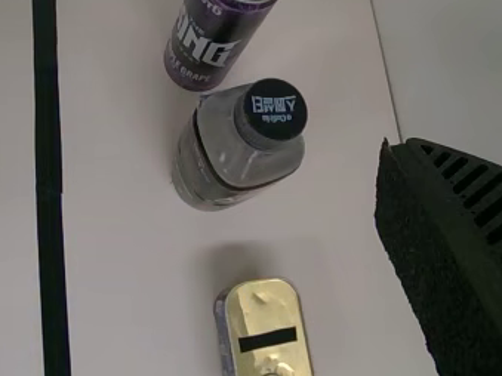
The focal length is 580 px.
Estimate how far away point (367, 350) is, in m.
0.467
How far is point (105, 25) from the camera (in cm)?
49.8
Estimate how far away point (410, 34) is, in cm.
52.3
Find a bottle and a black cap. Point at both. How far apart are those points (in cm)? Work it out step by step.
Bottle: at (240, 144), depth ≈ 34.2 cm
Black cap: at (273, 105), depth ≈ 33.0 cm
Gap in the image plane ≈ 2.9 cm
Depth gap = 34.2 - 33.0 = 1.2 cm
Straight-line distance = sqrt(gap in the image plane^2 + depth gap^2) = sqrt(2.9^2 + 1.2^2) = 3.1 cm
